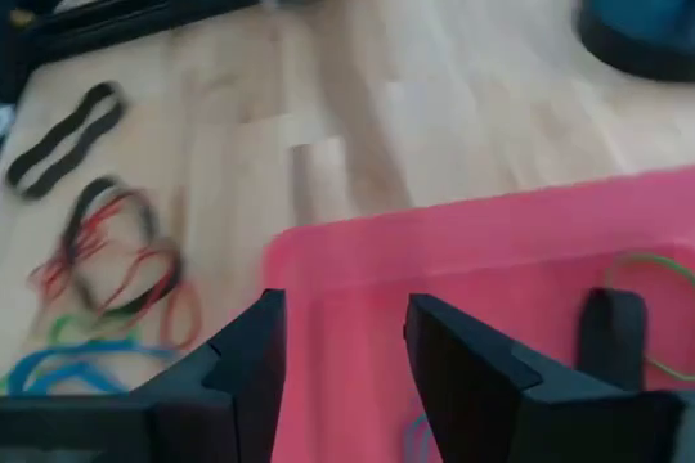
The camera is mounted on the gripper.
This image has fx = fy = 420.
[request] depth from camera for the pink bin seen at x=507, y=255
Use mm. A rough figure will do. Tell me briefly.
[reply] The pink bin sits about 251 mm away.
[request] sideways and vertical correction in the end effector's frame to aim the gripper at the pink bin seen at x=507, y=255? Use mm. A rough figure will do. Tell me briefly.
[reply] Move 108 mm right and 45 mm down.
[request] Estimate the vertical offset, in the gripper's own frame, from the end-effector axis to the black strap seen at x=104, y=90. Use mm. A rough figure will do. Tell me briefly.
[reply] Offset is 42 mm up.
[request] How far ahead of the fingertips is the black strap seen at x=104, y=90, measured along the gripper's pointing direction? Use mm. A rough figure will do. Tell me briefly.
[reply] Close to 374 mm.
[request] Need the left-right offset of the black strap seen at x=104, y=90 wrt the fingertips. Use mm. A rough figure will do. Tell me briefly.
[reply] Roughly 232 mm left for the black strap seen at x=104, y=90.
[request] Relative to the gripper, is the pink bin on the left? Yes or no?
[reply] No.
